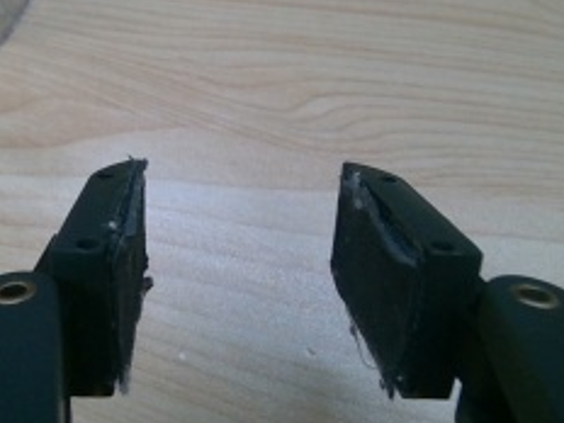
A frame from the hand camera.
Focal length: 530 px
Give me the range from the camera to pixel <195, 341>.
It's roughly 140 millimeters from the lens.
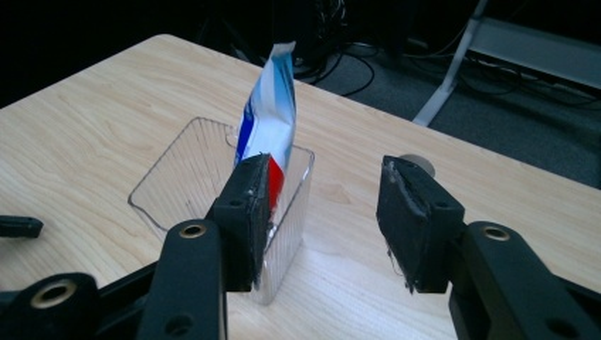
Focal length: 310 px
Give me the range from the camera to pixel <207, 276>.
It's roughly 56 millimeters from the lens.
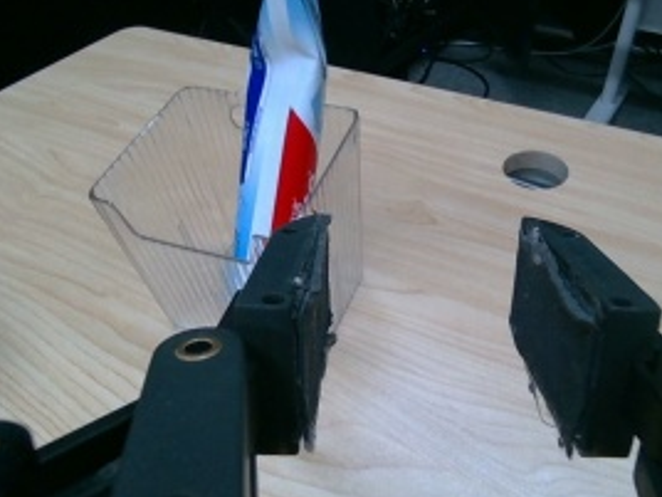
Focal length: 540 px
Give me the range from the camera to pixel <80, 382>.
It's roughly 318 millimeters from the lens.
